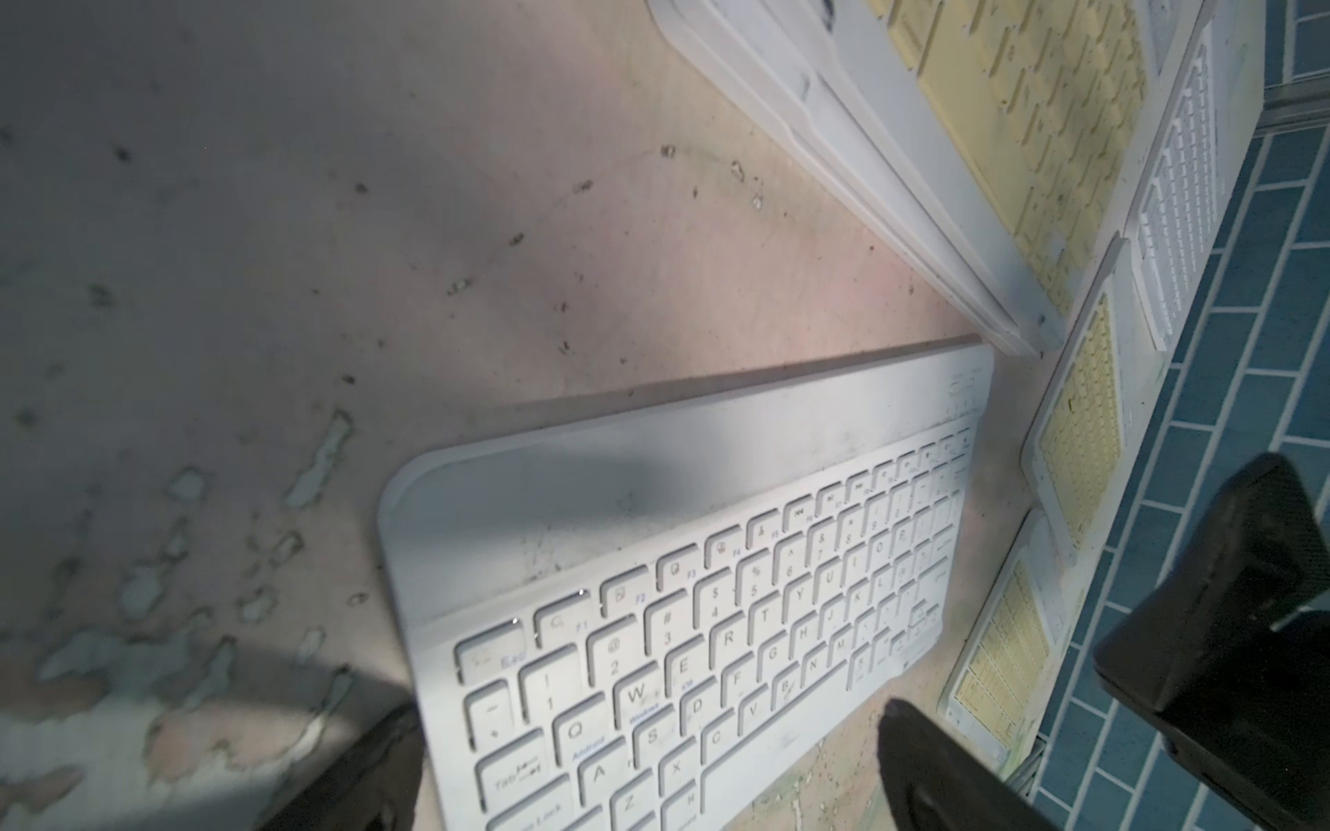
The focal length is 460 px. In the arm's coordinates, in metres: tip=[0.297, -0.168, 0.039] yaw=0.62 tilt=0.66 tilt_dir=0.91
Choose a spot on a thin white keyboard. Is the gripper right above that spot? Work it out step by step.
Thin white keyboard: at (625, 690)
Where the gripper would land: (596, 644)
Gap right in the picture ~ 0.009 m
Gap up in the picture ~ -0.017 m
Picture right, in the arm's axes = (cos(yaw), sin(yaw)) = (cos(0.62), sin(0.62)) = (0.814, 0.581)
Picture up, in the arm's axes = (-sin(yaw), cos(yaw)) = (-0.581, 0.814)
Move = gap right * picture right + gap up * picture up = 0.009 * (0.814, 0.581) + (-0.017) * (-0.581, 0.814) = (0.017, -0.009) m
New position = tip + move = (0.297, -0.168) + (0.017, -0.009) = (0.314, -0.177) m
Length of the move = sqrt(0.017**2 + (-0.009)**2) = 0.019 m
Lined up (within 0.02 m)? 0.019 < 0.02, so yes
